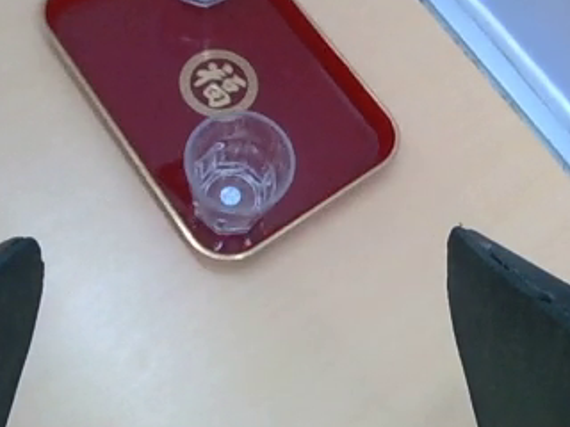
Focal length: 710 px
Straight-line range from the fingertips to the gold emblem at 218,79: 0.364 metres.
From the fingertips, the distance to the red tray at 134,47 comes to 0.380 metres.
